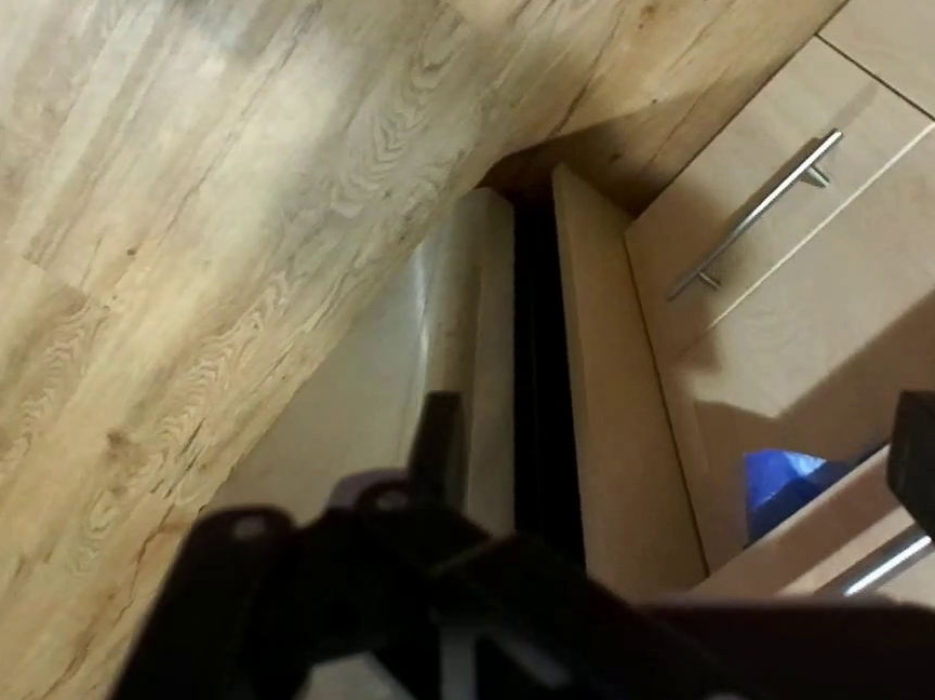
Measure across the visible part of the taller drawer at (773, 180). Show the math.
True size ≈ 29.0 cm
Endpoints: (644, 309), (874, 80)
Size in pixels = √((874 − 644)² + (309 − 80)²) = 325 px
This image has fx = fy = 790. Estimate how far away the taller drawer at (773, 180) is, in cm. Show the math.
Distance from the camera = focal length × true size ÷ size in pixels = 790 × 29.0 ÷ 325 = 70.5 cm
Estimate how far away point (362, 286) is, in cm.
108.5
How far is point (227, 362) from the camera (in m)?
1.143
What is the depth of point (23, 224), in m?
1.027
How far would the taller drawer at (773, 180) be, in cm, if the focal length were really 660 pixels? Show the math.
Distance from the camera = focal length × true size ÷ size in pixels = 660 × 29.0 ÷ 325 = 58.9 cm
